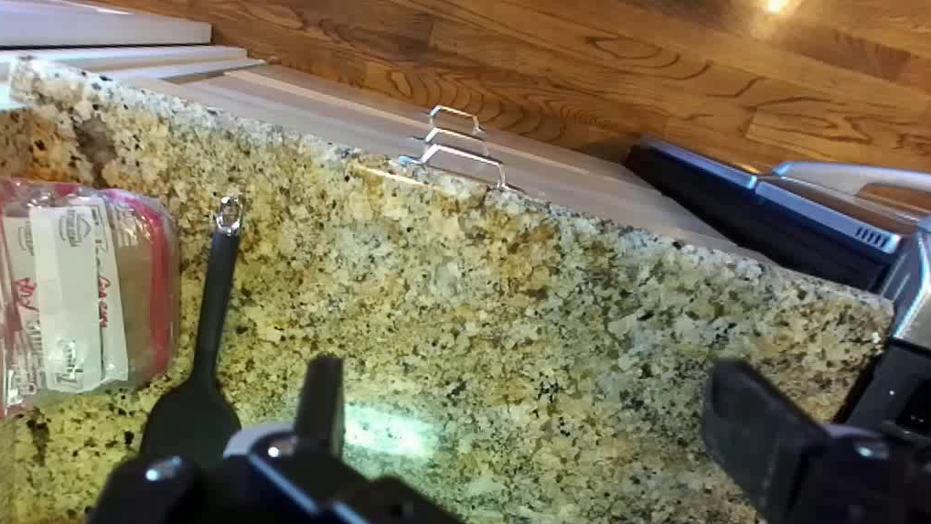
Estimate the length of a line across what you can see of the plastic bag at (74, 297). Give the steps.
Actual size ~ 17.0 cm
Endpoints: (54, 183), (92, 390)
Size in the image = sqrt((92 - 54)**2 + (390 - 183)**2) = 210 px
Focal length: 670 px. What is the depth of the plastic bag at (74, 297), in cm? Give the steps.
Distance from the camera = focal length * actual size / size in the image = 670 * 17.0 / 210 = 54.2 cm
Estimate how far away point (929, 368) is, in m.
0.638
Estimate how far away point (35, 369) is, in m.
0.543
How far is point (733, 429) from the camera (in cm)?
14.7
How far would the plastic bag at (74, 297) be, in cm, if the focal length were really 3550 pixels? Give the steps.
Distance from the camera = focal length * actual size / size in the image = 3550 * 17.0 / 210 = 287.4 cm
